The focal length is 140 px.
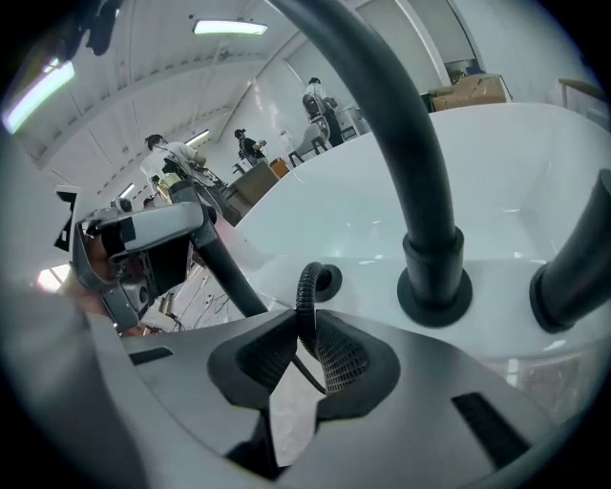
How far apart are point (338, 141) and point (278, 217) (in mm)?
2722

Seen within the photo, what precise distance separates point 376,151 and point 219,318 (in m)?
1.825

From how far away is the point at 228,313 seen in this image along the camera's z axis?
120.8 centimetres

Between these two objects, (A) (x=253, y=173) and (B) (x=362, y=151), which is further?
(A) (x=253, y=173)

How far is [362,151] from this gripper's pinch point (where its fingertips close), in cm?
72.6

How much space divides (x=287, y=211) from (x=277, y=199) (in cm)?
9.0

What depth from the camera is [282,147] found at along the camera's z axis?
12.293ft

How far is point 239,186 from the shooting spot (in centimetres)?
126.8

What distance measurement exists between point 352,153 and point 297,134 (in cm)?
351.2

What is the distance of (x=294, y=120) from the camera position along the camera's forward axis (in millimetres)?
2983

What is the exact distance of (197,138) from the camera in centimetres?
290.6

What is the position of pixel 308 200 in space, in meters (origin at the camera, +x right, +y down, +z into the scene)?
(0.013, -0.241, 0.847)

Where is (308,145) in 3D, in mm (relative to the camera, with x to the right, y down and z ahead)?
(27, -1141, 1566)

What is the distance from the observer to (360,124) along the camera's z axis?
7.733ft

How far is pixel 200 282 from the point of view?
2.408 meters

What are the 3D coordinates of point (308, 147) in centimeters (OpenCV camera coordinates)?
(2.7, -113.5, 159.6)

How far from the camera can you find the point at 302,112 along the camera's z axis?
2.742m

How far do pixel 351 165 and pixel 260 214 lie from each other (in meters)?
0.523

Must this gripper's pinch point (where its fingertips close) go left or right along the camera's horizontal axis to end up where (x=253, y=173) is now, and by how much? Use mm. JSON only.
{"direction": "left", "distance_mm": 540}

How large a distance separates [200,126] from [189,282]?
4.164m

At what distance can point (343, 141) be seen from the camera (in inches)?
99.91
